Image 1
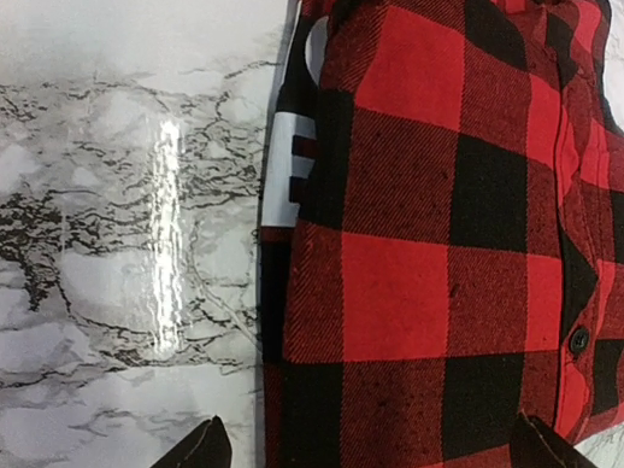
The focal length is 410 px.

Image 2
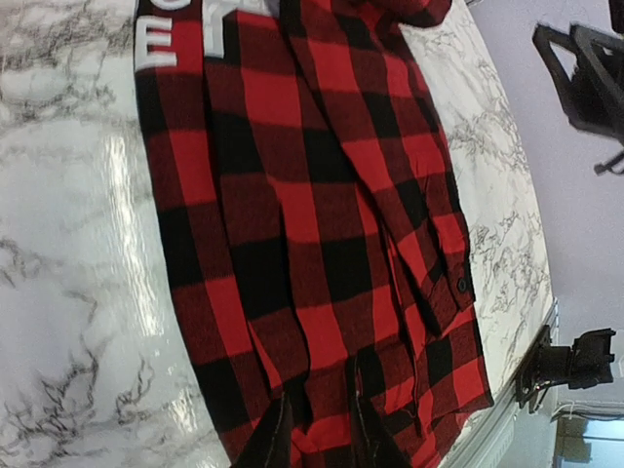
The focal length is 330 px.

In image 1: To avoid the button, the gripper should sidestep left.
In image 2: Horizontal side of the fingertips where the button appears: right
